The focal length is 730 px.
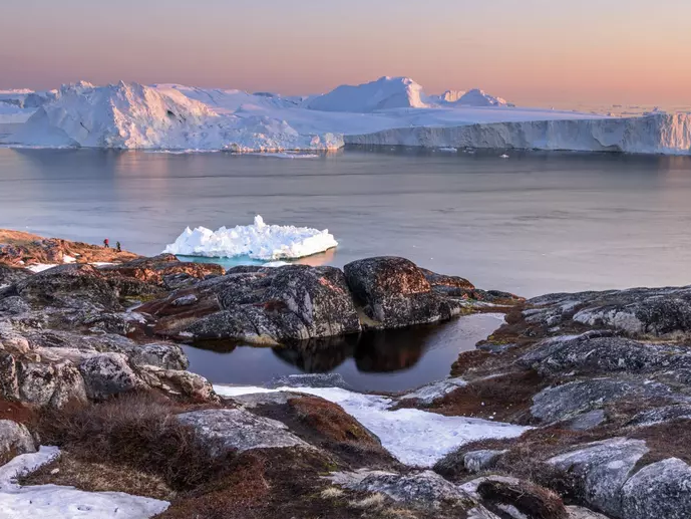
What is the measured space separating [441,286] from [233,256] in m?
27.6

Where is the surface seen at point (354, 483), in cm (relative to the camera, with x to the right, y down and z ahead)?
(19, 451, 1474)

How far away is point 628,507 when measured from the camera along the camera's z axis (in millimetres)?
15340

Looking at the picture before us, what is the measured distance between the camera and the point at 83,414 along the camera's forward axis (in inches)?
721

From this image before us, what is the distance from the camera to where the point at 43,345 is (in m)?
26.1

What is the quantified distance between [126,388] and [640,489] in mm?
14355

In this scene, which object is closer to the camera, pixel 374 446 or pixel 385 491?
pixel 385 491

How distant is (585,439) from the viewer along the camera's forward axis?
2101 cm

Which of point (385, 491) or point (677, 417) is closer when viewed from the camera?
point (385, 491)

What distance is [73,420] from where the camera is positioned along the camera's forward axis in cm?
1812

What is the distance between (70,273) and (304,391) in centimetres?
2351

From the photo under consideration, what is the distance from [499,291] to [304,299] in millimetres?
20573

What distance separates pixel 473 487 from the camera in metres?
15.2

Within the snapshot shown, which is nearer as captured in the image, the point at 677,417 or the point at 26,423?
the point at 26,423

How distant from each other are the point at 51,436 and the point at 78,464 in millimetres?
2173

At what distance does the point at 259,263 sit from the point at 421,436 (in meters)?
52.9

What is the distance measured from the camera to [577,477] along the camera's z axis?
17344 millimetres

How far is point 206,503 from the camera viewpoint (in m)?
13.6

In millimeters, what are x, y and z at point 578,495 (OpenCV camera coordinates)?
(5428, 5496, 16923)

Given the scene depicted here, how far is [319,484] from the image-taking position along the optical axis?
1484 centimetres

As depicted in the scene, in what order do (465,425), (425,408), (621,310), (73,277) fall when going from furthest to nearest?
(73,277)
(621,310)
(425,408)
(465,425)

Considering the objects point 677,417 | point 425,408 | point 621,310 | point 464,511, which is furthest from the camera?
point 621,310

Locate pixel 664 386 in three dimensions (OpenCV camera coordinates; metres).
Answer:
(11.34, 4.53, 25.74)
